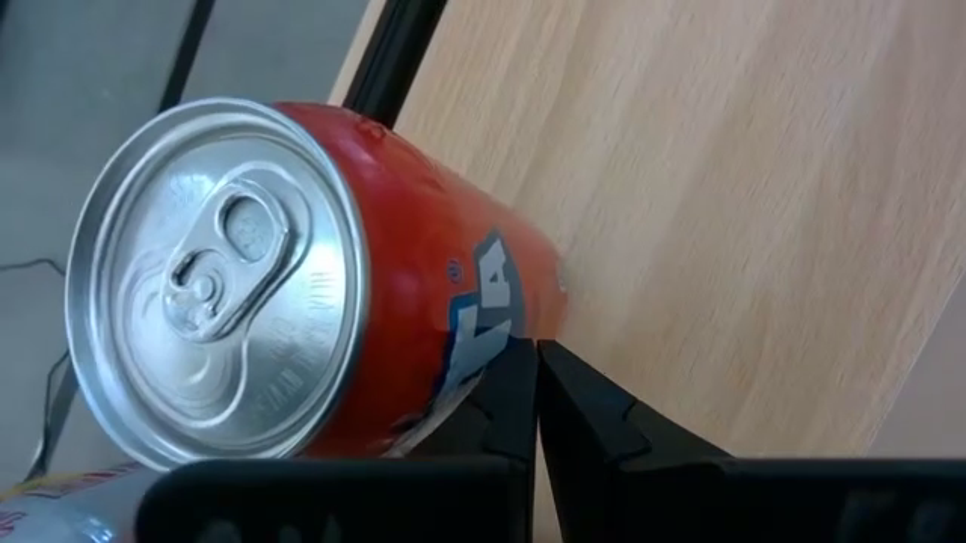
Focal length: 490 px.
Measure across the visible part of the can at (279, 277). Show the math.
Actual size ~ 11.9 cm
Opposite edges: (67, 291), (558, 259)
Apparent size = sqrt((558 - 67)**2 + (291 - 259)**2) = 492 px
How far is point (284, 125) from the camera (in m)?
0.082
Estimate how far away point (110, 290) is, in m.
0.095
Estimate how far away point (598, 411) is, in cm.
7.1
